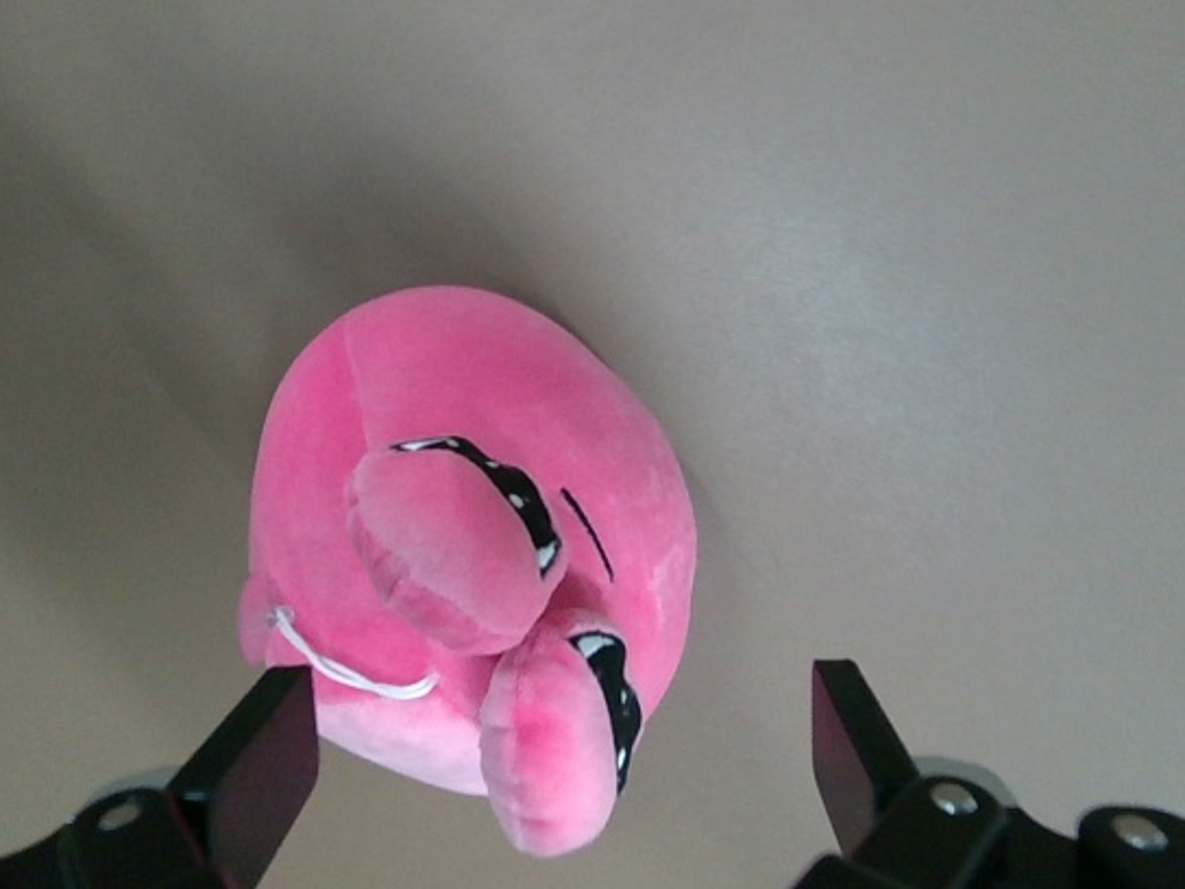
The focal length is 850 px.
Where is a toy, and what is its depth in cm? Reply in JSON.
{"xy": [475, 534], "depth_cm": 18.8}
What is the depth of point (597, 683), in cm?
21.0
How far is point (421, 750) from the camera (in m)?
0.242
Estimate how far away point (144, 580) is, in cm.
38.8
